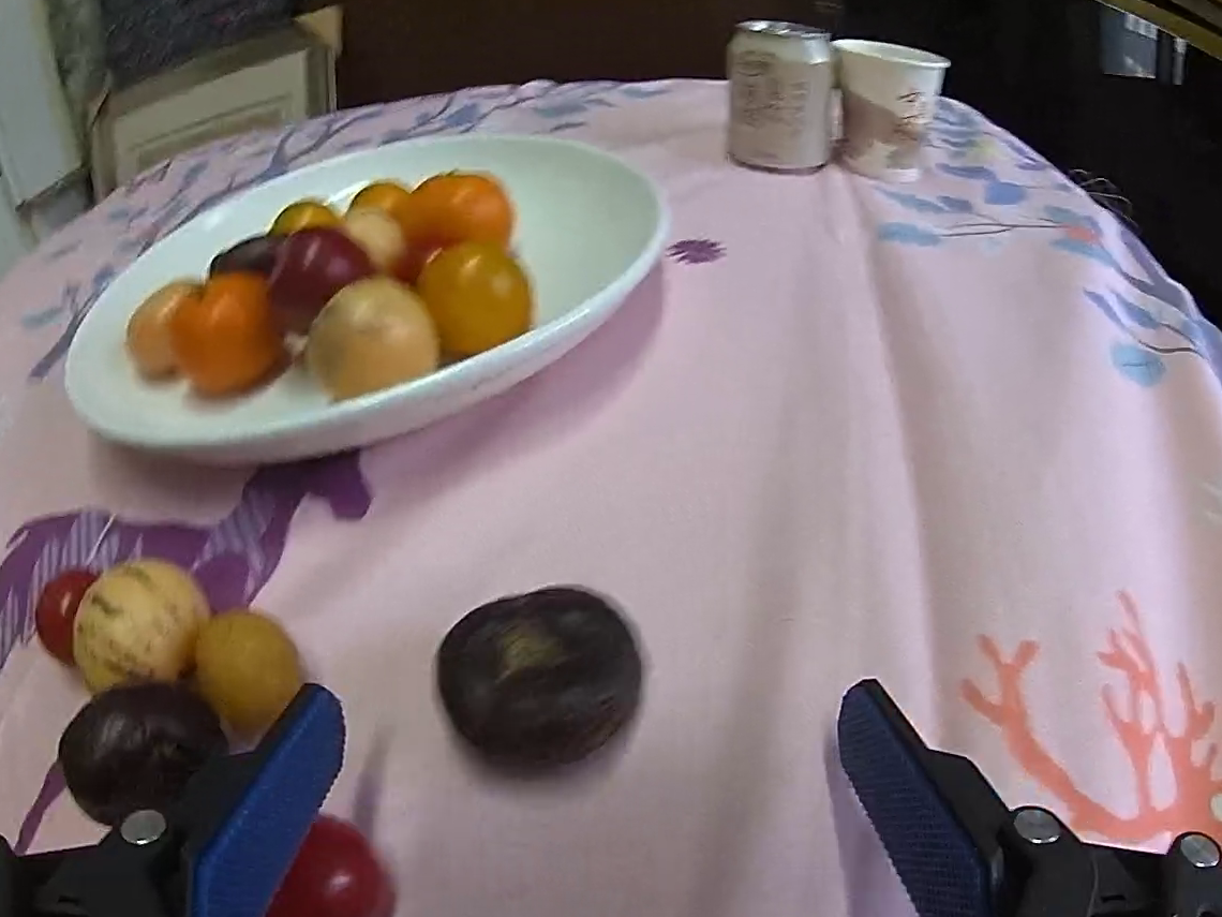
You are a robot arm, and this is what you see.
Operator: To reach the paper cup starting at the dark fruit at pixel (538, 678), which would be the wrong way to move in the image, right or left?
Robot: Left.
Operator: If the small orange at pixel (228, 349) tows the dark fruit at pixel (538, 678) behind it, which way is the pair heading in the image, left or right?
Robot: Left.
Operator: After img = np.fliplr(img), which side of the small orange at pixel (228, 349) is the paper cup on, right or left?
Robot: Left.
Operator: Moving straight at a fixed speed, which of the paper cup or the small orange at pixel (228, 349) would take the camera fewer seconds to touch?
Robot: The small orange.
